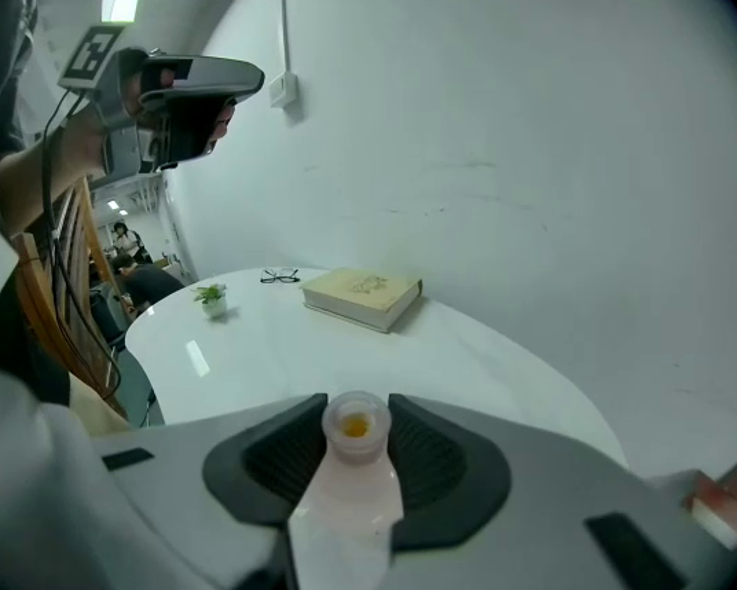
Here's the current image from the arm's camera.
**Question:** How far is point <392, 312> from where the picture was taken?
**Answer:** 358 mm

**Question:** What's the distance to point <543, 296> from the camera position?
**Answer:** 343 mm

**Question:** Tell me how far into the scene point <439, 322> sits, measured from the camera.
**Answer:** 374 mm

**Question:** Let me know the depth of point <255, 142>.
**Answer:** 660 mm

**Question:** Between point <318, 337> and point <282, 219>, which is further from where the shot was taken?
**Answer:** point <282, 219>

**Question:** How much distance separates the camera from point <523, 281>?
**Answer:** 360 mm

